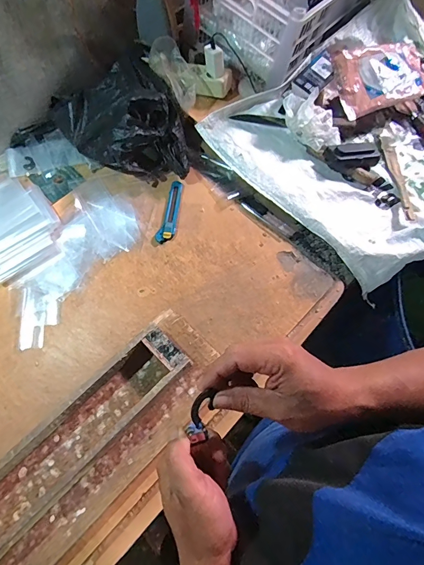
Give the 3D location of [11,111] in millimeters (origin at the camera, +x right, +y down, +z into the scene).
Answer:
(-403, -344, 698)

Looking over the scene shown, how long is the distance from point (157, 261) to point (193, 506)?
1.412ft

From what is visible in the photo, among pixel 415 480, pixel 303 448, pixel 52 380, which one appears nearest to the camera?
pixel 415 480

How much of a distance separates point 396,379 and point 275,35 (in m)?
0.641

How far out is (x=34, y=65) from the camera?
665 mm

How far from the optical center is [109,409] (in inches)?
21.71

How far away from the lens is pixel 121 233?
682 mm

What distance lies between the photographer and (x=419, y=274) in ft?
4.159

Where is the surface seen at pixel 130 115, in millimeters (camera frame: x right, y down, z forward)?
(-153, -312, 652)

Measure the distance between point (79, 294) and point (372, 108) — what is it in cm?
67.5

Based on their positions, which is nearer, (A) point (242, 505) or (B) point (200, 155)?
(A) point (242, 505)

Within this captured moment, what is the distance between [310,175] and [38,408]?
627mm

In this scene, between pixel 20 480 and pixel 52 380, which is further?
pixel 52 380

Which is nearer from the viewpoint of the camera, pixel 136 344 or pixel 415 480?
pixel 415 480

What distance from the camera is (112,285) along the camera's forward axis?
64.7 centimetres

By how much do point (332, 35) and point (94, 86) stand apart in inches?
21.07

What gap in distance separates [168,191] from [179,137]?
11.2 cm

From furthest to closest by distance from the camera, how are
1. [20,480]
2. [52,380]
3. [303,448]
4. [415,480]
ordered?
1. [52,380]
2. [20,480]
3. [303,448]
4. [415,480]

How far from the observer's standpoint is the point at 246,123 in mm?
741

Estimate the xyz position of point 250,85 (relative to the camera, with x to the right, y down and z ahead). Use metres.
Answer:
(0.084, -0.436, 0.770)

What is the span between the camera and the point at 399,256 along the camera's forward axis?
64.7 centimetres

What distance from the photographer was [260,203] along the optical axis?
0.724m

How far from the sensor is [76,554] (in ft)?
1.622
